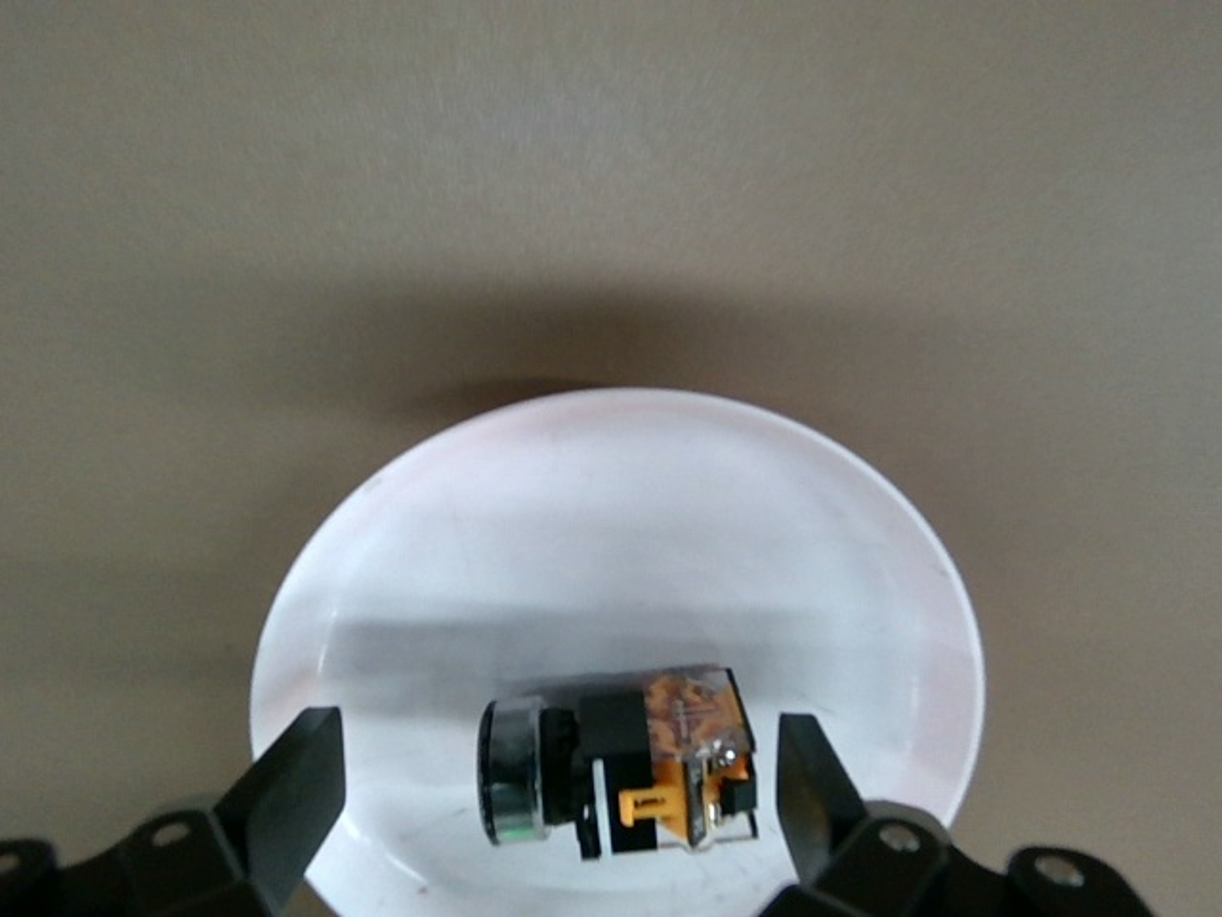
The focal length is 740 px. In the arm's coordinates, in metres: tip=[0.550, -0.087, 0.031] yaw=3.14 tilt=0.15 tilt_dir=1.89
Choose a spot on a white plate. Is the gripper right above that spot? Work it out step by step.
White plate: at (631, 497)
Going straight down, the gripper lands at: (567, 649)
Offset right in the image ≈ 0.017 m
Offset up in the image ≈ 0.043 m
Image right, in the arm's axes = (cos(yaw), sin(yaw)) = (cos(3.14), sin(3.14)) = (-1.000, 0.002)
Image up, in the arm's axes = (-sin(yaw), cos(yaw)) = (-0.002, -1.000)
Move = offset right * image right + offset up * image up = 0.017 * (-1.000, 0.002) + 0.043 * (-0.002, -1.000) = (-0.017, -0.043) m
Target = tip + move = (0.550, -0.087) + (-0.017, -0.043) = (0.533, -0.130) m
Length of the move = sqrt((-0.017)^2 + (-0.043)^2) = 0.046 m
Lined up (within 0.02 m)? 0.046 >= 0.02, so no
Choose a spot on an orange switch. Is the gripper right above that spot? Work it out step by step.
Orange switch: at (621, 776)
Going straight down, the gripper lands at: (567, 649)
Offset right in the image ≈ 0.012 m
Offset up in the image ≈ -0.015 m
Image right, in the arm's axes = (cos(yaw), sin(yaw)) = (cos(3.14), sin(3.14)) = (-1.000, 0.002)
Image up, in the arm's axes = (-sin(yaw), cos(yaw)) = (-0.002, -1.000)
Move = offset right * image right + offset up * image up = 0.012 * (-1.000, 0.002) + (-0.015) * (-0.002, -1.000) = (-0.012, 0.015) m
Target = tip + move = (0.550, -0.087) + (-0.012, 0.015) = (0.538, -0.072) m
Length of the move = sqrt((-0.012)^2 + 0.015^2) = 0.019 m
Lined up (within 0.02 m)? 0.019 < 0.02, so yes
